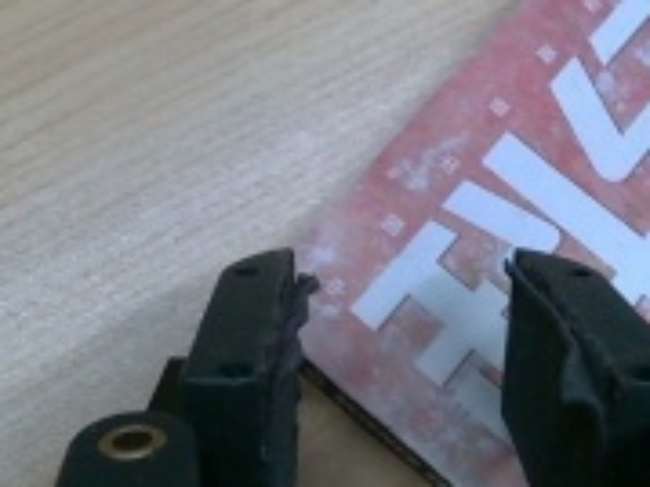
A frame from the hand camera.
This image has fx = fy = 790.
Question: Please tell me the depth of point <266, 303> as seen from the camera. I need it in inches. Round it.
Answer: 3 inches.

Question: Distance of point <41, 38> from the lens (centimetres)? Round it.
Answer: 13 centimetres.

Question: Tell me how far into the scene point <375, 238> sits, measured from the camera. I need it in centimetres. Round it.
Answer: 12 centimetres.

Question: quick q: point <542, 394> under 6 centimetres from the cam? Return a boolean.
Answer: False

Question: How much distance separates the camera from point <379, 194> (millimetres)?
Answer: 123 millimetres.

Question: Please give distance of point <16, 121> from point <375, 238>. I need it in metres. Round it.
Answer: 0.06 metres.

